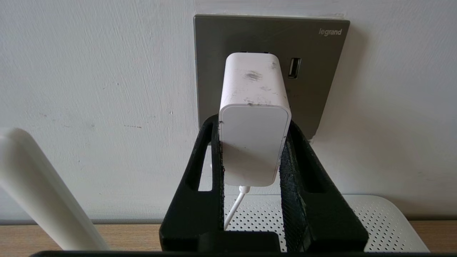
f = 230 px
which is deeper the dark grey wall socket @ <304, 40> or the white adapter @ <254, 111>
=> the dark grey wall socket
what length is the white adapter @ <254, 111>
(in inches)
=> 3 in
Exceeds 3 in in width: the white adapter @ <254, 111>? True or false?
=> false
